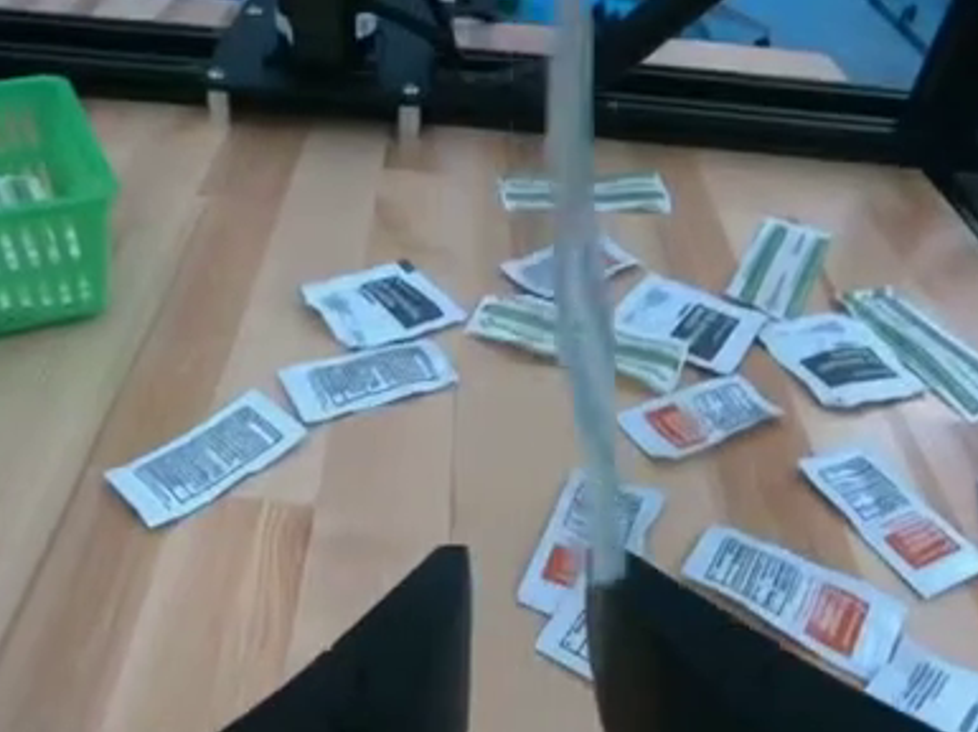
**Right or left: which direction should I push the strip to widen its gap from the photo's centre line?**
right

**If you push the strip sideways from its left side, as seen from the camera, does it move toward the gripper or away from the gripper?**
away from the gripper

